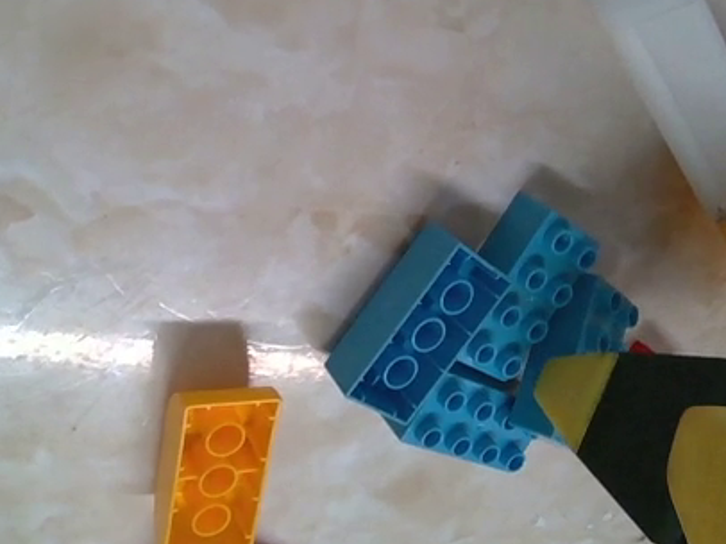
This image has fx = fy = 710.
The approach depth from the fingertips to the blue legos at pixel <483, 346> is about 13.0 centimeters.
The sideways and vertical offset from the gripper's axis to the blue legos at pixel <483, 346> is 5.7 centimeters right and 9.1 centimeters down.
